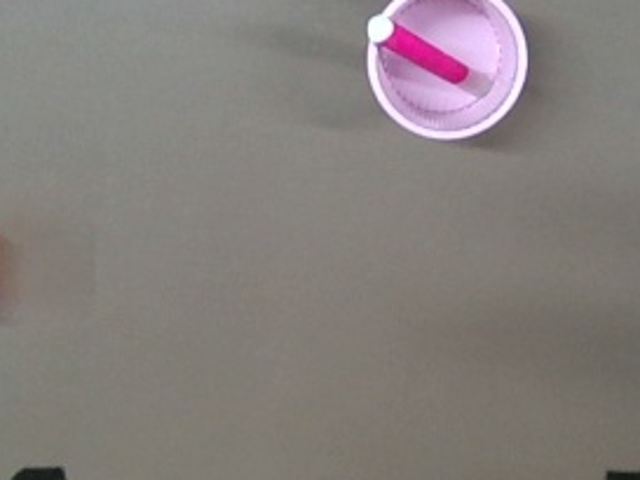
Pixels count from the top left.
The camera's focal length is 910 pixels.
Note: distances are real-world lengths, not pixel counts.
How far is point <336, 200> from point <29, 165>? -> approx. 21.4 cm
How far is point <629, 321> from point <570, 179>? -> approx. 11.1 cm
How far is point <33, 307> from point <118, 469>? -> approx. 13.4 cm
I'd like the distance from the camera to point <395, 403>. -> approx. 65.7 cm
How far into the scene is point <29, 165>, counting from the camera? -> approx. 64.2 cm
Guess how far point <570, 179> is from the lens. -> approx. 60.7 cm
